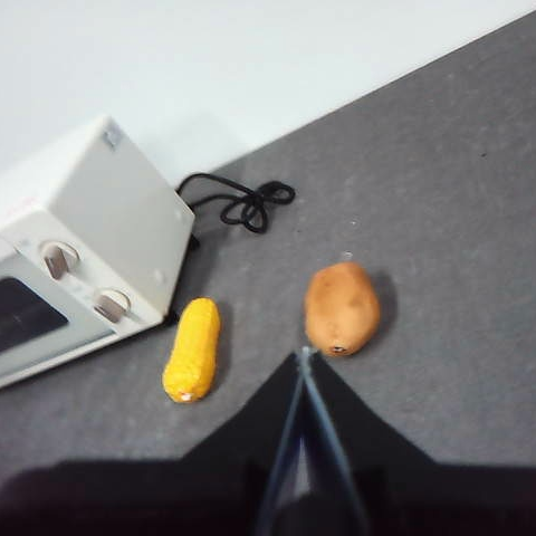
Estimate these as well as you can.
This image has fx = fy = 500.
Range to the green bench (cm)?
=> Not found.
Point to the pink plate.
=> Not in this picture.
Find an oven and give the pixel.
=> (x=65, y=257)
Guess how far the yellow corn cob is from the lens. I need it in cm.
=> 48.8 centimetres.
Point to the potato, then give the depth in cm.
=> (x=342, y=308), 40.7 centimetres
